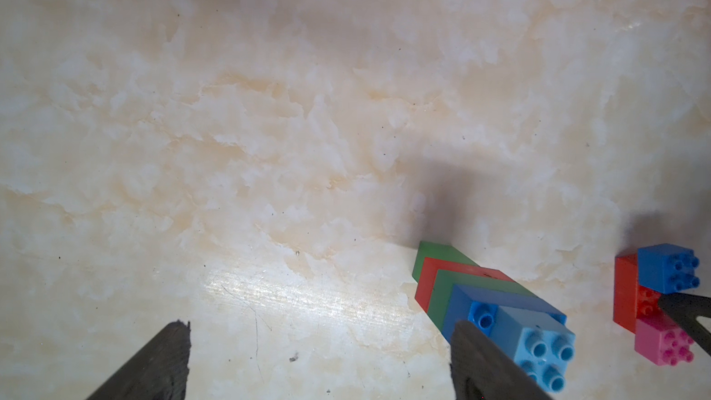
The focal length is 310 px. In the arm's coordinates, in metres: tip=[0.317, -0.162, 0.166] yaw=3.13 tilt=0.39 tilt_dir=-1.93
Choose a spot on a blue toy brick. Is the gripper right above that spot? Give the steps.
Blue toy brick: at (536, 341)
Going straight down, the gripper lands at: (288, 217)
Gap right in the image: about 0.115 m
Gap up in the image: about -0.035 m
Image right, in the arm's axes = (cos(yaw), sin(yaw)) = (cos(3.13), sin(3.13)) = (-1.000, 0.012)
Image up, in the arm's axes = (-sin(yaw), cos(yaw)) = (-0.012, -1.000)
Move = gap right * image right + gap up * image up = 0.115 * (-1.000, 0.012) + (-0.035) * (-0.012, -1.000) = (-0.115, 0.036) m
Target = tip + move = (0.317, -0.162) + (-0.115, 0.036) = (0.202, -0.126) m
Length of the move = sqrt((-0.115)^2 + 0.036^2) = 0.121 m
Lined up (within 0.02 m)? 0.121 >= 0.02, so no
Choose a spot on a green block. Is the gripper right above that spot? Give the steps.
Green block: at (448, 278)
Going straight down, the gripper lands at: (288, 217)
Gap right in the image: about 0.097 m
Gap up in the image: about -0.024 m
Image right, in the arm's axes = (cos(yaw), sin(yaw)) = (cos(3.13), sin(3.13)) = (-1.000, 0.012)
Image up, in the arm's axes = (-sin(yaw), cos(yaw)) = (-0.012, -1.000)
Move = gap right * image right + gap up * image up = 0.097 * (-1.000, 0.012) + (-0.024) * (-0.012, -1.000) = (-0.097, 0.025) m
Target = tip + move = (0.317, -0.162) + (-0.097, 0.025) = (0.220, -0.137) m
Length of the move = sqrt((-0.097)^2 + 0.025^2) = 0.100 m
Lined up (within 0.02 m)? 0.100 >= 0.02, so no
